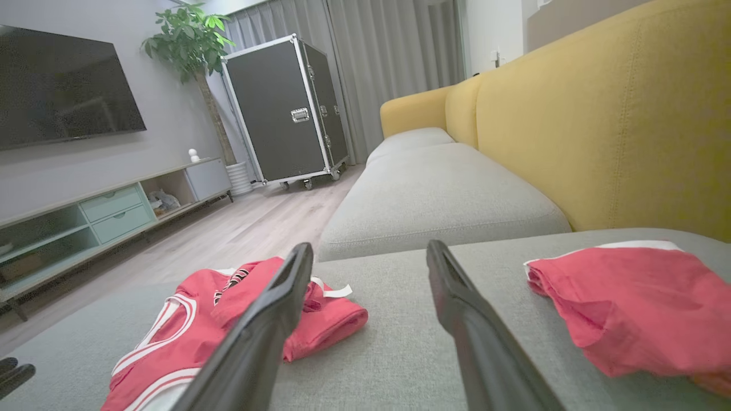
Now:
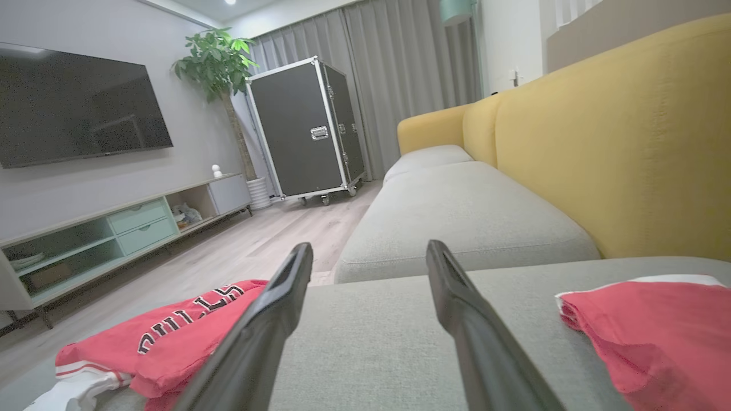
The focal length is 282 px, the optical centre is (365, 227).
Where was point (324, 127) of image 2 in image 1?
[305, 108]
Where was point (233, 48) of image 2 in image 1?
[207, 25]
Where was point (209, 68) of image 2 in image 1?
[182, 47]
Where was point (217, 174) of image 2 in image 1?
[194, 159]
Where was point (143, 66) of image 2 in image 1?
[110, 44]
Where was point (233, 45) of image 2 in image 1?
[207, 22]
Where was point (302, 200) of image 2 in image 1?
[285, 184]
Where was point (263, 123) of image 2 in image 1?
[241, 105]
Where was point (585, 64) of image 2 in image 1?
[561, 41]
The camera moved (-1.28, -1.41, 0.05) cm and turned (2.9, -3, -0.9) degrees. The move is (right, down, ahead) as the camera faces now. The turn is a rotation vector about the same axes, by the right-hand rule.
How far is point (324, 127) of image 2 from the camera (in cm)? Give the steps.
Match in image 1: (305, 108)
Lens distortion: small
Without the rotation = (305, 108) rotated by (-2.9, 3, 0.9) degrees = (323, 125)
Parallax in y = 125 - 127 = -2 px, too small to triangulate
Estimated depth ≈ 256.6 cm
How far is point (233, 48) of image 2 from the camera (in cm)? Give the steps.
Match in image 1: (207, 25)
Lens distortion: small
Without the rotation = (207, 25) rotated by (-2.9, 3, 0.9) degrees = (234, 49)
Parallax in x = 234 - 233 = 1 px, too small to triangulate
Estimated depth ≈ 298.7 cm
